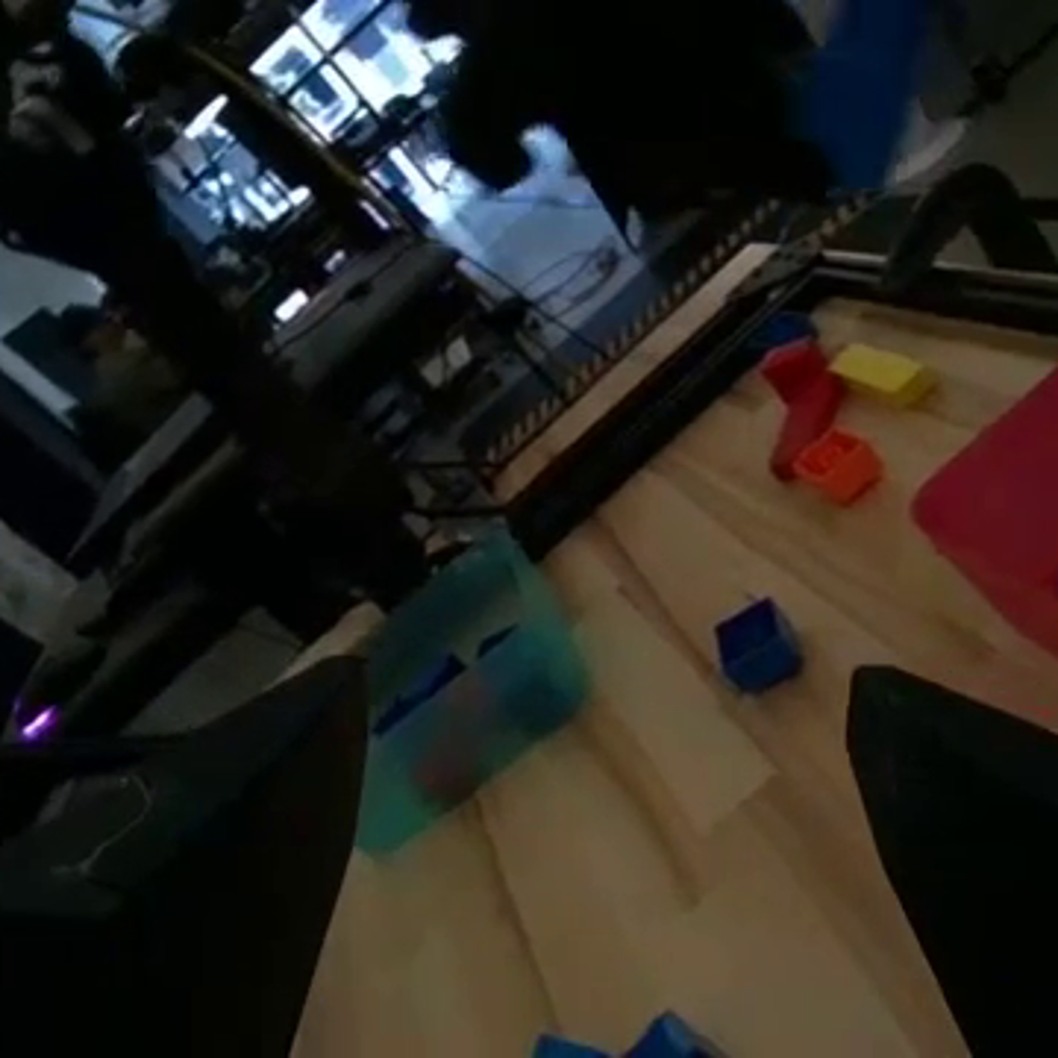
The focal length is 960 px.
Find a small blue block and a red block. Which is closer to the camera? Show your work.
Small blue block: at (759, 648), depth ≈ 43.3 cm
Red block: at (818, 401), depth ≈ 56.1 cm
Comparison: 43.3 < 56.1
Closer: small blue block
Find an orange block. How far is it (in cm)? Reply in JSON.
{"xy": [836, 465], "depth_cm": 49.3}
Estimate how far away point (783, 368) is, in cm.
58.9
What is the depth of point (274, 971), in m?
0.078
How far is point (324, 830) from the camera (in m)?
0.089
